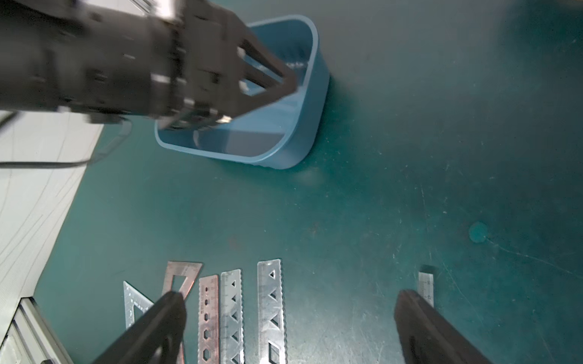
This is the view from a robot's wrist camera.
Operator: camera to the surface at (506, 309) longer than camera to the surface at (408, 93)? (yes/no)
Robot: no
Operator: How far off is the surface at (223, 36) from the surface at (198, 309)? [metres]
Robot: 0.294 meters
Operator: depth from camera for the surface at (157, 48)
[metres]
Robot: 0.142 meters
Operator: what is distance of the surface at (223, 36) to the camera
[metres]
Robot: 0.154 meters
Operator: Of the two, the surface at (30, 355) and the surface at (198, 309), which one is farther back?
Robot: the surface at (30, 355)
Operator: Quick one: depth of the surface at (484, 253)? [metres]
Robot: 0.208 meters
Operator: what is distance between the surface at (30, 355) and the surface at (484, 253)
[metres]
Robot: 0.743 meters
Operator: Distance from the surface at (408, 93) to the surface at (157, 48)? [metres]
Robot: 0.238 meters
